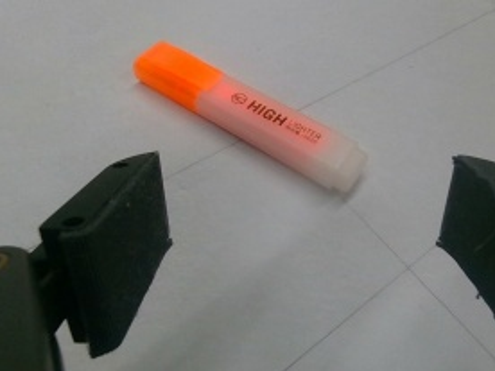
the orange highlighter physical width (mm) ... 22
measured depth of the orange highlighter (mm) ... 175
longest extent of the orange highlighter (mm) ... 121
